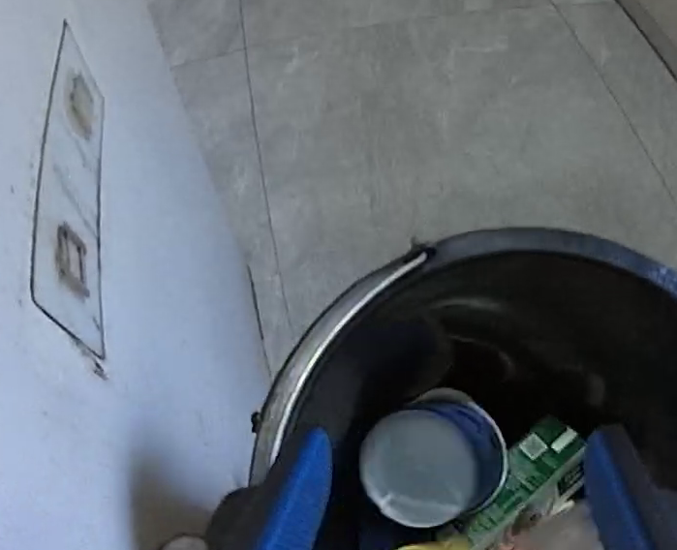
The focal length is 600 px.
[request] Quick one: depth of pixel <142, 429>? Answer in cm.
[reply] 32.2 cm
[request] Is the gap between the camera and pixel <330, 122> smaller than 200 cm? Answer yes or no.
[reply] Yes
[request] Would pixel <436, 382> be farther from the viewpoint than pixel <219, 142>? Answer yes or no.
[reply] No
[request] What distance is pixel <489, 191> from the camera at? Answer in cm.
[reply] 109.7 cm
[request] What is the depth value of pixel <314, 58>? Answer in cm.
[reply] 129.6 cm
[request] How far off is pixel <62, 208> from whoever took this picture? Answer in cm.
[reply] 28.0 cm
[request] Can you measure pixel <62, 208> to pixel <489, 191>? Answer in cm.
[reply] 93.2 cm
